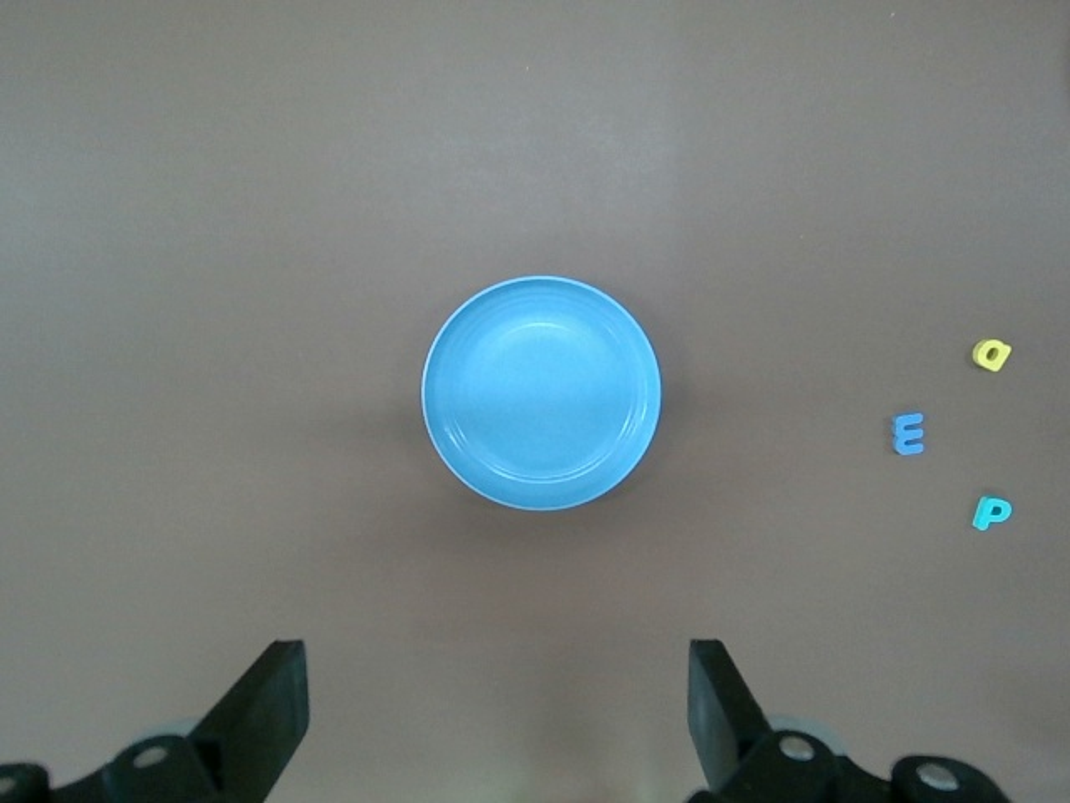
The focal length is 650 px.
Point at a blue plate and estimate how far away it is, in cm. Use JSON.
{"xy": [539, 393], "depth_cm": 55.4}
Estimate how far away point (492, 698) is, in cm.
62.3
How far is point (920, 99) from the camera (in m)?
0.512
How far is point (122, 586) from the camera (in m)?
0.599
